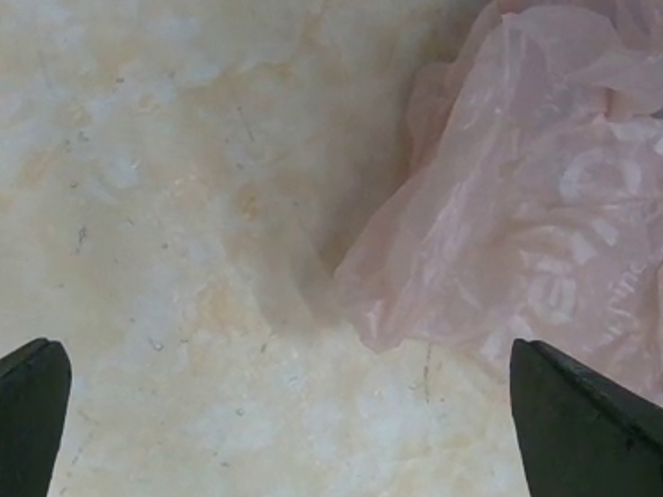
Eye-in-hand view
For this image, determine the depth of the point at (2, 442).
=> Approx. 113 mm
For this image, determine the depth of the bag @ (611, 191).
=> Approx. 375 mm
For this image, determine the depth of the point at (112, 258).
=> Approx. 305 mm
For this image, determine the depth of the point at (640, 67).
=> Approx. 308 mm
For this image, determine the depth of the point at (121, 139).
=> Approx. 310 mm
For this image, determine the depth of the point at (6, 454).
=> Approx. 114 mm
